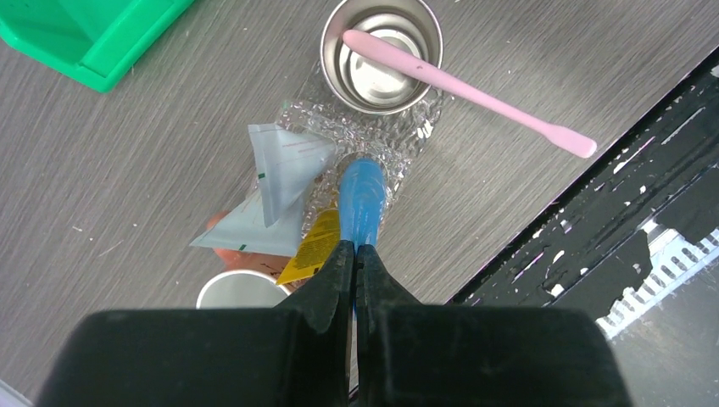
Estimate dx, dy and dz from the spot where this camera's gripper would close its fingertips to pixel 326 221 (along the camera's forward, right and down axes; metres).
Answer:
(0.116, -0.021, -0.006)

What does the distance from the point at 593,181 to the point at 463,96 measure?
0.18m

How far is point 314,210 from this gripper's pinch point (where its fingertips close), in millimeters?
126

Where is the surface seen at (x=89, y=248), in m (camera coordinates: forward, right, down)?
(0.386, -0.287, 0.045)

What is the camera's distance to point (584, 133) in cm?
30.7

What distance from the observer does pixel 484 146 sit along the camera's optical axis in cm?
31.9

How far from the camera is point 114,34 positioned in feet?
0.94

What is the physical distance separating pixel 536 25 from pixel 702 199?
204 millimetres

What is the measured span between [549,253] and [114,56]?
16.18 inches

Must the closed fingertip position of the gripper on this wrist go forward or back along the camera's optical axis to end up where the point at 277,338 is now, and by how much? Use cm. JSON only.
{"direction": "back", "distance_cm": 11.6}

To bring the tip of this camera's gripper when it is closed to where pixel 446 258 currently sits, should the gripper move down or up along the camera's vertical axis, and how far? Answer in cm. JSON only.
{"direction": "down", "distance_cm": 3.2}

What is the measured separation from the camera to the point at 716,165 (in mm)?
299

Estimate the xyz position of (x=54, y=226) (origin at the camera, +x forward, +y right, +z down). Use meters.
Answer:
(0.384, -0.323, 0.022)

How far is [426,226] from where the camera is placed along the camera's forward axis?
0.34m

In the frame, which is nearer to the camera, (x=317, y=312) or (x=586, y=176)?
(x=317, y=312)

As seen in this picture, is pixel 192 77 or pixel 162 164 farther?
pixel 162 164

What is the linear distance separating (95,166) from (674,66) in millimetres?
525

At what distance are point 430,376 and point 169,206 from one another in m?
0.39

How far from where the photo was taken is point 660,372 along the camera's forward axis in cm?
34.7

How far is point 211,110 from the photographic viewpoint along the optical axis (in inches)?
13.26

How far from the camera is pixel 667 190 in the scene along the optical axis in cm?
31.0

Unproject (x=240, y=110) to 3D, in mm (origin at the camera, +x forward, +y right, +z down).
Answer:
(334, -109, -87)

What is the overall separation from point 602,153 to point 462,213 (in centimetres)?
12.6

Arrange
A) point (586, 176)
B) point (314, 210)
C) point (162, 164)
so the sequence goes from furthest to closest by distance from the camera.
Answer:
point (162, 164) → point (586, 176) → point (314, 210)

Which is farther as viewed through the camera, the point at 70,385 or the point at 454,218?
the point at 454,218

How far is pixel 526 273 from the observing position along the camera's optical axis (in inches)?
13.42

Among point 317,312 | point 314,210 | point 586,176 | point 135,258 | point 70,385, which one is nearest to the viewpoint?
point 70,385
